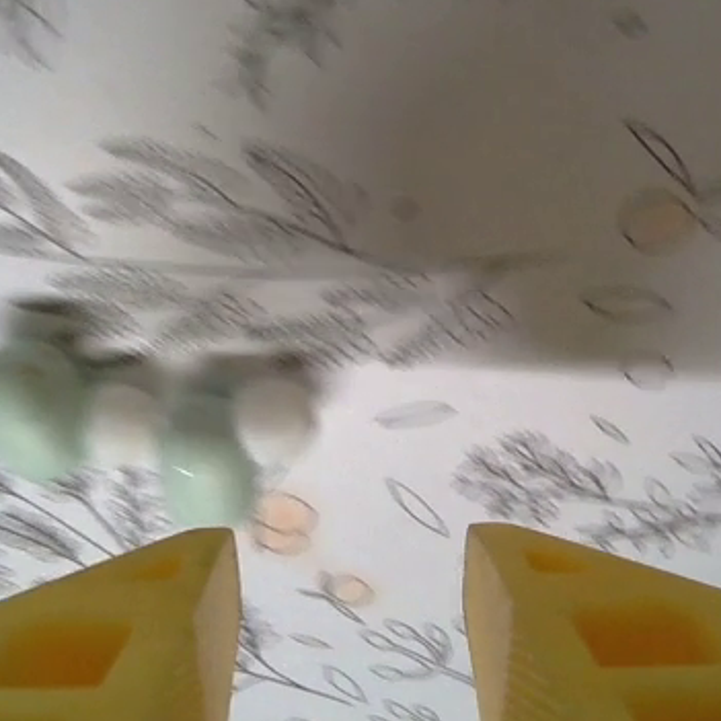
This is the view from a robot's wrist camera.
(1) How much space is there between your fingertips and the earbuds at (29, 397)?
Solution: 1.9 inches
